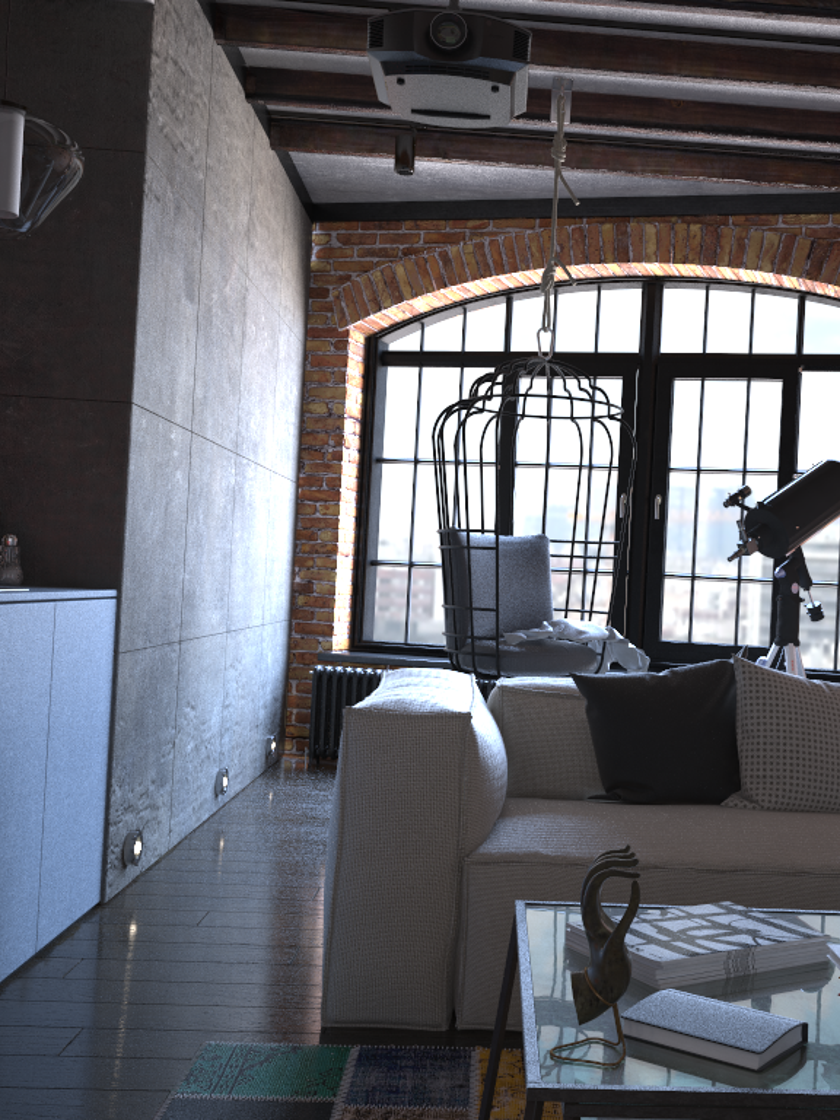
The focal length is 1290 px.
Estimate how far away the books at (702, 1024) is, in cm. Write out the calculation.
Edge pixels: (626, 1010), (789, 1050)
Physical size ≈ 19.3 cm
Size in the image = √((789 - 626)² + (1050 - 1010)²) = 168 px
Distance from the camera = focal length × physical size / size in the image = 1290 × 19.3 / 168 = 148.2 cm
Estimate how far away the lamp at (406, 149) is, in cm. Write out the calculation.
Edge pixels: (406, 128), (404, 176)
Physical size ≈ 19.3 cm
Size in the image = √((406 - 404)² + (176 - 128)²) = 48 px
Distance from the camera = focal length × physical size / size in the image = 1290 × 19.3 / 48 = 518.7 cm
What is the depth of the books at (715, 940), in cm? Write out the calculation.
Edge pixels: (567, 948), (827, 935)
Physical size ≈ 36.9 cm
Size in the image = √((827 - 567)² + (948 - 935)²) = 260 px
Distance from the camera = focal length × physical size / size in the image = 1290 × 36.9 / 260 = 183.1 cm
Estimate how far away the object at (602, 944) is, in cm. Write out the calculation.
Edge pixels: (625, 845), (588, 1065)
Physical size ≈ 24.4 cm
Size in the image = √((625 - 588)² + (1065 - 845)²) = 223 px
Distance from the camera = focal length × physical size / size in the image = 1290 × 24.4 / 223 = 141.1 cm
